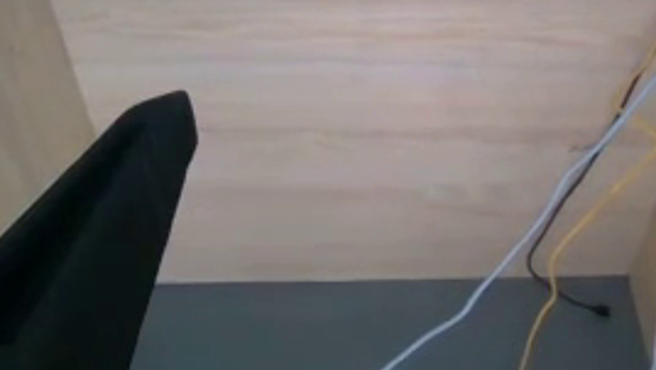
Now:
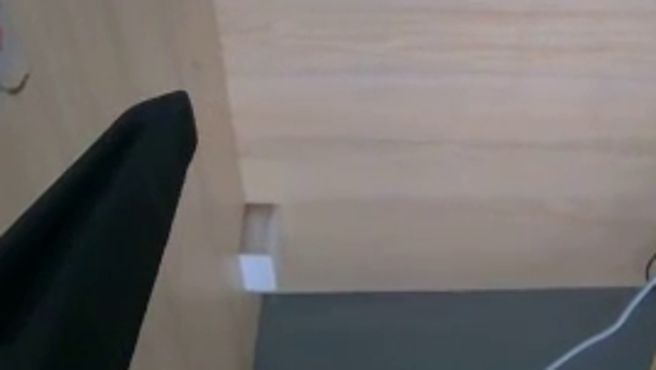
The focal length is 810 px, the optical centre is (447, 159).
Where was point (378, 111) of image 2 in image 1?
[229, 96]
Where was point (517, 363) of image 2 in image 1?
[394, 350]
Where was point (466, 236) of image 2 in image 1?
[342, 223]
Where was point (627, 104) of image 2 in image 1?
[479, 90]
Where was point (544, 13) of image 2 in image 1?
out of view
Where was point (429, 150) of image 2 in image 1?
[288, 136]
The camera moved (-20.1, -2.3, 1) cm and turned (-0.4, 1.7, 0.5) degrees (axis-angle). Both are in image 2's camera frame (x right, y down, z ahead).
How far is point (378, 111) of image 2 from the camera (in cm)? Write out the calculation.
Same point in image 1: (229, 96)
Lens distortion: small
Corrected for the turn = (229, 96) rotated by (0.4, -1.7, -0.5) degrees = (202, 92)
Shift in x = 202 - 378 = -176 px
Pixels from centre = 202 - 447 = -245 px
Depth = (focal length * move right - pixels from centre * move ahead) / shift = (810 * (-20.1) - (-245) * 1) / (-176) = (-16281 - (-245)) / (-176) = -16036 / (-176) = 91.1 cm
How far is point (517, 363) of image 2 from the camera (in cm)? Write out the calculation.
Same point in image 1: (394, 350)
Lens distortion: small
Corrected for the turn = (394, 350) rotated by (0.4, -1.7, -0.5) degrees = (372, 345)
Shift in x = 372 - 517 = -145 px
Pixels from centre = 372 - 447 = -75 px
Depth = (focal length * move right - pixels from centre * move ahead) / shift = (810 * (-20.1) - (-75) * 1) / (-145) = (-16281 - (-75)) / (-145) = -16206 / (-145) = 111.8 cm
